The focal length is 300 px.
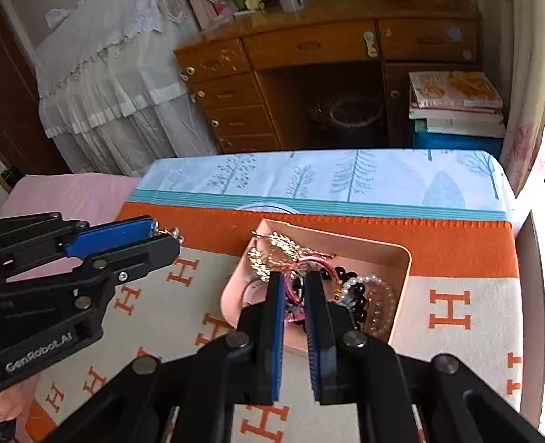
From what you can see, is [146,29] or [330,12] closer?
[330,12]

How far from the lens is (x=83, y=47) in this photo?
4.130ft

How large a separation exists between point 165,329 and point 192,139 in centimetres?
125.7

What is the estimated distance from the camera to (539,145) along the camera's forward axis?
0.411m

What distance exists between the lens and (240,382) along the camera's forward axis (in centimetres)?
6.9

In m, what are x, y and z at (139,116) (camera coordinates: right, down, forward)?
(-0.682, -0.514, 1.350)

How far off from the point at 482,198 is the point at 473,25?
713 mm

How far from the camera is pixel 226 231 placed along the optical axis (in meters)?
0.437

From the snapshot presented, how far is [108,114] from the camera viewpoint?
1.393m

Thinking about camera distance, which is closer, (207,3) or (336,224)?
(336,224)

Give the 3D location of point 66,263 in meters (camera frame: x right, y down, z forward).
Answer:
(-0.600, 0.130, 0.721)

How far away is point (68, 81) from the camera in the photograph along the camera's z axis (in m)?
1.423

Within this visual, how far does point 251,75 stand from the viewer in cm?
109.3

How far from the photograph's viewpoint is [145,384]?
0.204ft

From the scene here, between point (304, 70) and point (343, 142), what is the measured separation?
432 mm

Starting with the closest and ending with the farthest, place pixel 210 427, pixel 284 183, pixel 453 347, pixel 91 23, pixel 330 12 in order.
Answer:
pixel 210 427 < pixel 453 347 < pixel 284 183 < pixel 330 12 < pixel 91 23

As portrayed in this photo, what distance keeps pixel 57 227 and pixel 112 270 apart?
0.058 metres

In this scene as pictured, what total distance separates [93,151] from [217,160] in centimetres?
158.0

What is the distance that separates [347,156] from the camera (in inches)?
18.01

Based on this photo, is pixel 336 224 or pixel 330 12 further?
pixel 330 12

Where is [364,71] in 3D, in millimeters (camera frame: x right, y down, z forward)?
(431, -710, 1249)

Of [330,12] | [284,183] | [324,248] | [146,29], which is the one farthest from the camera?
[146,29]

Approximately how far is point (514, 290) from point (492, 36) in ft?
2.745
